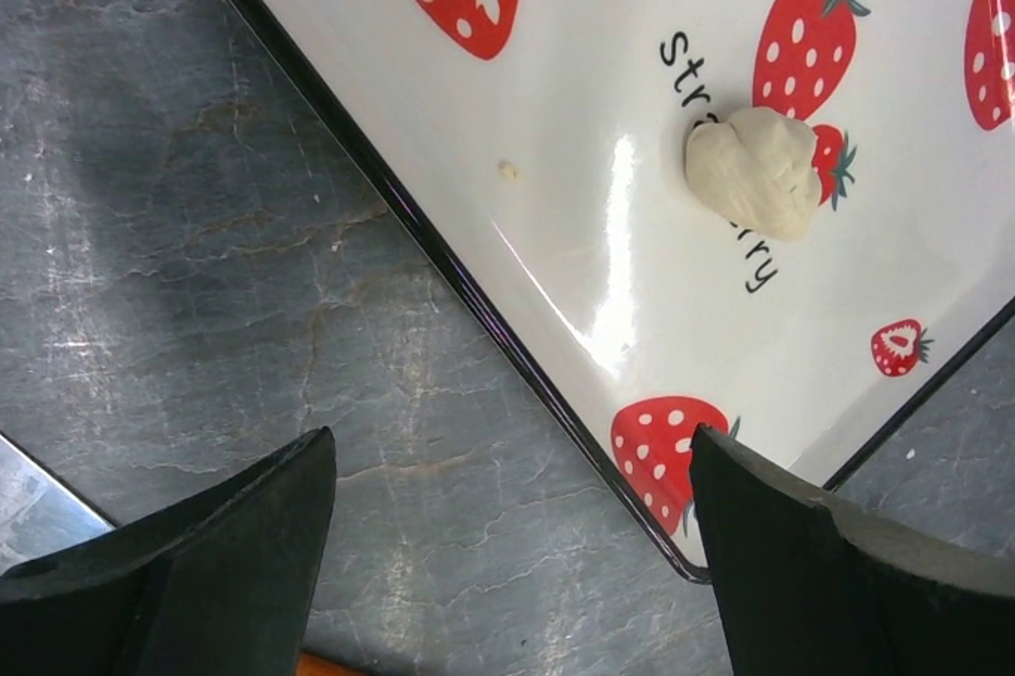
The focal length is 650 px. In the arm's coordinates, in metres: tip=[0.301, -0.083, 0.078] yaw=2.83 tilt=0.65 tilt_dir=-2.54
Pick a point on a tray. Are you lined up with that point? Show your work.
Tray: at (509, 110)
Going straight down, the gripper lands at: (423, 343)
Error right in the picture ≈ 0.029 m
Error up in the picture ≈ 0.070 m
Picture right, in the arm's axes = (cos(yaw), sin(yaw)) = (cos(2.83), sin(2.83)) = (-0.952, 0.307)
Picture up, in the arm's axes = (-sin(yaw), cos(yaw)) = (-0.307, -0.952)
Move = error right × picture right + error up × picture up = 0.029 × (-0.952, 0.307) + 0.070 × (-0.307, -0.952) = (-0.049, -0.058) m
Target = tip + move = (0.301, -0.083) + (-0.049, -0.058) = (0.252, -0.141) m
Length of the move = √((-0.049)² + (-0.058)²) = 0.076 m
Lined up (within 0.02 m)? 0.076 ≥ 0.02, so no
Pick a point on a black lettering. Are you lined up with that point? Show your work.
Black lettering: at (680, 37)
Going straight down, the gripper lands at: (423, 343)
Error right in the picture ≈ 0.088 m
Error up in the picture ≈ 0.091 m
Picture right, in the arm's axes = (cos(yaw), sin(yaw)) = (cos(2.83), sin(2.83)) = (-0.952, 0.307)
Picture up, in the arm's axes = (-sin(yaw), cos(yaw)) = (-0.307, -0.952)
Move = error right × picture right + error up × picture up = 0.088 × (-0.952, 0.307) + 0.091 × (-0.307, -0.952) = (-0.112, -0.060) m
Target = tip + move = (0.301, -0.083) + (-0.112, -0.060) = (0.189, -0.143) m
Length of the move = √((-0.112)² + (-0.060)²) = 0.127 m
Lined up (within 0.02 m)? 0.127 ≥ 0.02, so no
